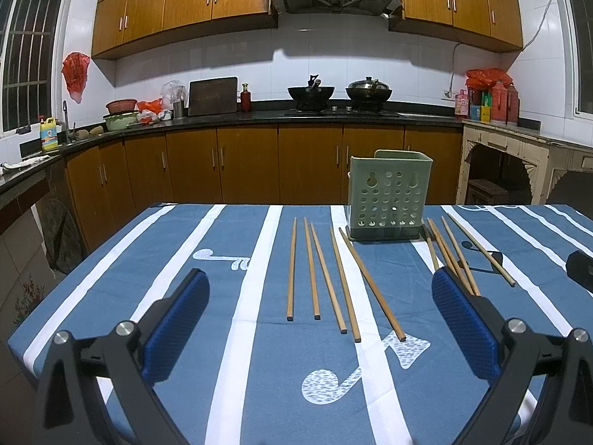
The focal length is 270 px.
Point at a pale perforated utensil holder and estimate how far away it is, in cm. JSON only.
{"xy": [387, 190], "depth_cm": 41.8}
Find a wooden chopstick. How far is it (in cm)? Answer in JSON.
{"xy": [363, 269], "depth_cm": 36.3}
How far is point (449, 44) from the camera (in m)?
1.84
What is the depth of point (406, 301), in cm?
30.1
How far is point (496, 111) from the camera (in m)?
1.69
